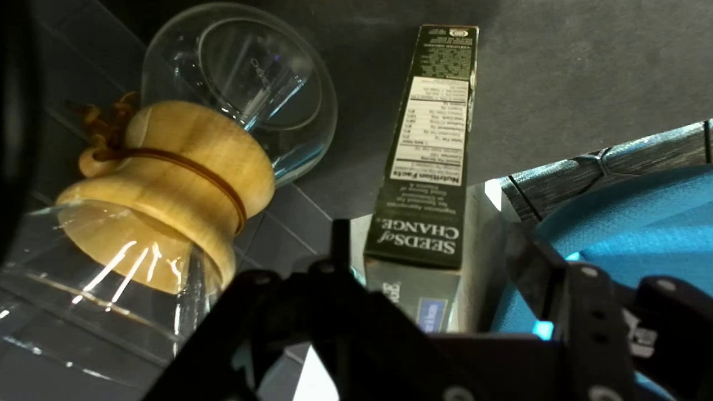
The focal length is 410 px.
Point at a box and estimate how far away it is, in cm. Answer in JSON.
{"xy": [414, 237], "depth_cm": 14.6}
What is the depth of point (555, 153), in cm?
30.7
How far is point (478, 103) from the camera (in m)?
0.293
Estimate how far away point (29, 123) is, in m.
0.246
